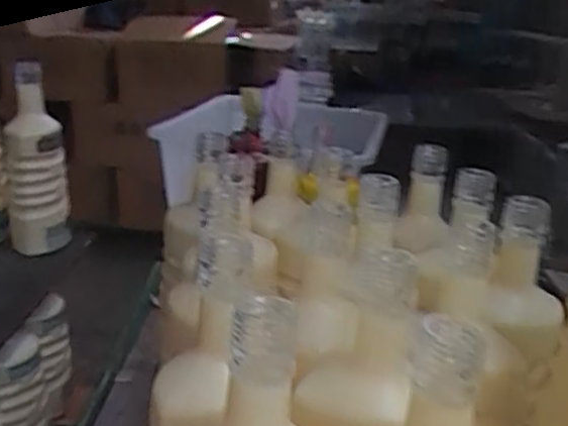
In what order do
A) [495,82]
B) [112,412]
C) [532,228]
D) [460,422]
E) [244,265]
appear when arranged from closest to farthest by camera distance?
1. [460,422]
2. [244,265]
3. [532,228]
4. [112,412]
5. [495,82]

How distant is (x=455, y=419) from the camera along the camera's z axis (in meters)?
0.314

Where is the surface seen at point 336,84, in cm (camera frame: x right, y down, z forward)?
(11.8, -28.9, 159.5)

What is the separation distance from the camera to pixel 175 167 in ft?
3.455

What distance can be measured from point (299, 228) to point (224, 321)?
27.0 centimetres

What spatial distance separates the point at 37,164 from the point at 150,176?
955 millimetres

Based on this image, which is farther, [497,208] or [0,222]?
[0,222]

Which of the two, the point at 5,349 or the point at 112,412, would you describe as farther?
the point at 5,349

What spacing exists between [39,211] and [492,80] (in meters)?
0.903

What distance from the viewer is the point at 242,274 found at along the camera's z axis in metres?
0.394

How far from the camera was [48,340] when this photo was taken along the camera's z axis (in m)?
0.964

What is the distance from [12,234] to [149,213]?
0.987 m

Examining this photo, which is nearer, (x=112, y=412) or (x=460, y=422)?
(x=460, y=422)

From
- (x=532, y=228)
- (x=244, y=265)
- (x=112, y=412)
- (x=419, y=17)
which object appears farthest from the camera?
(x=419, y=17)

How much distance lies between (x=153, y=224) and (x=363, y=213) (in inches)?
56.35

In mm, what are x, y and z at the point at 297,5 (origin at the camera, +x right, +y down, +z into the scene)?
(37, -587, 2008)

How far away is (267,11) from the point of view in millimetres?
2053

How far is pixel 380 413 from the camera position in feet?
1.268

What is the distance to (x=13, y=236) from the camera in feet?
2.983

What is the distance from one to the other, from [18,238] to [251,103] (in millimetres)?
346

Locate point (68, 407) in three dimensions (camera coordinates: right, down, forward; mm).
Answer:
(-328, 295, 1077)

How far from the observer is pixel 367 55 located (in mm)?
1644

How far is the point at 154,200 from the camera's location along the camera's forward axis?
1.855m
